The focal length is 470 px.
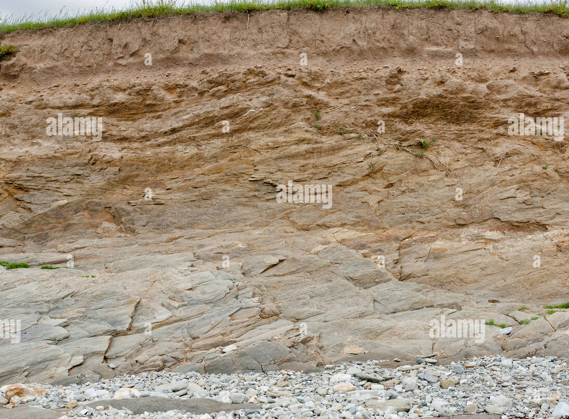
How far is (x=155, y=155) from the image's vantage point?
1476cm

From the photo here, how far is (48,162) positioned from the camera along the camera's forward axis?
14.9m

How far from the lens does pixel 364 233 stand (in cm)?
1274

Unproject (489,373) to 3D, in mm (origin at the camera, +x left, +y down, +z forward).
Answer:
(-3341, 2665, 7430)

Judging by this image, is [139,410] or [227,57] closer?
[139,410]

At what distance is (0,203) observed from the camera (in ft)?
48.4

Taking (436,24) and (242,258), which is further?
(436,24)

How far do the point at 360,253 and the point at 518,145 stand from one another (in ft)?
20.2

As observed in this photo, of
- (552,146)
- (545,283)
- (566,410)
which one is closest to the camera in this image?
(566,410)

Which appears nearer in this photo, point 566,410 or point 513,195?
point 566,410

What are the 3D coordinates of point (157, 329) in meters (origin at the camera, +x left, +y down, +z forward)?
(2.57, 2.43, 9.54)

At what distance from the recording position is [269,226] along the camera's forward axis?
517 inches

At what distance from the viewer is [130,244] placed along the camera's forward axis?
13.0 metres

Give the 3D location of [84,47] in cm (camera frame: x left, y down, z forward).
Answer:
(738, -597, 1770)

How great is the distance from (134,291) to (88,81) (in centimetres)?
984

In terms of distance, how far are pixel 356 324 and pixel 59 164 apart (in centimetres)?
1063

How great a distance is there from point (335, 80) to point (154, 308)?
31.7 ft

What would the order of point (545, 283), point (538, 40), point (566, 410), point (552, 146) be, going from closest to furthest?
point (566, 410) → point (545, 283) → point (552, 146) → point (538, 40)

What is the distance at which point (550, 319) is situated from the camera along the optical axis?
30.2ft

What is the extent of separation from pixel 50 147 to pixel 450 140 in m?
12.6

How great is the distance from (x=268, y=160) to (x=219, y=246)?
3289 millimetres

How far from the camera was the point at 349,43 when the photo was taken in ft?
54.8

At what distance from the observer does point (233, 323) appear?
9.52 metres
